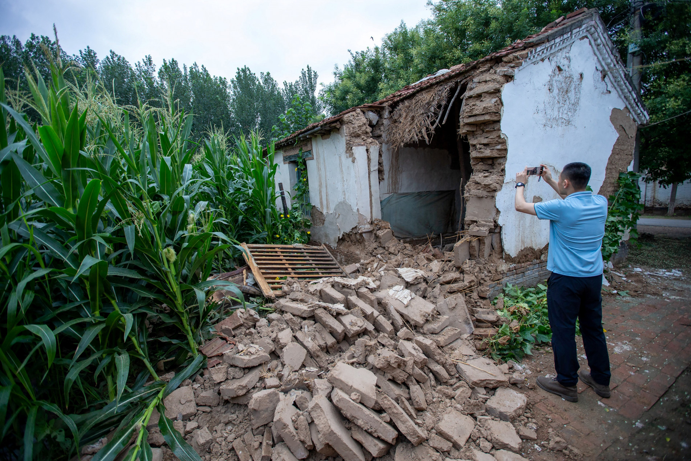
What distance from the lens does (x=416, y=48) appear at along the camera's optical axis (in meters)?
13.1

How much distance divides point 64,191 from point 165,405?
5.30 ft

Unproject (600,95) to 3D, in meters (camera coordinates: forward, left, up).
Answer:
(5.70, -4.69, 2.48)

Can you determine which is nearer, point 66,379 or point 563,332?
point 66,379

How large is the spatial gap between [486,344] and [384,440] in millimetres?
1894

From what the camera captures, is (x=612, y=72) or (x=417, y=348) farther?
(x=612, y=72)

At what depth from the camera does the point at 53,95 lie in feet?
6.57

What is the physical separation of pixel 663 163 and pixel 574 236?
30.1ft

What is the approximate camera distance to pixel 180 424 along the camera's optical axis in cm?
220

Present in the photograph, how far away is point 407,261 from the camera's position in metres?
5.11

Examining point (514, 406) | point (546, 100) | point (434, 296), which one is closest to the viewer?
point (514, 406)

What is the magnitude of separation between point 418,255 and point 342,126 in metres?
2.98

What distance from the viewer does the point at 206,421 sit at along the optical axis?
7.59ft

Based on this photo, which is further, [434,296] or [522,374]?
[434,296]

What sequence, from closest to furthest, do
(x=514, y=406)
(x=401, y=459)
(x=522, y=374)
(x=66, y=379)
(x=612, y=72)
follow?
(x=66, y=379), (x=401, y=459), (x=514, y=406), (x=522, y=374), (x=612, y=72)

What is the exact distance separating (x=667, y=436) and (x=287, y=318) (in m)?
3.26

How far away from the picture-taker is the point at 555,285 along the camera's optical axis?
282 cm

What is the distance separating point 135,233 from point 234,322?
1201mm

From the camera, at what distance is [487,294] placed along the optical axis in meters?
4.37

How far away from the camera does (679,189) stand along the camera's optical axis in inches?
567

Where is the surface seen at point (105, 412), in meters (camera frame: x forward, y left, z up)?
(2.01, 1.56, -1.18)

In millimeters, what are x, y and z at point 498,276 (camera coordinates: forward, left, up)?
(4543, -2242, -668)

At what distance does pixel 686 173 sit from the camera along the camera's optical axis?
8.37 m
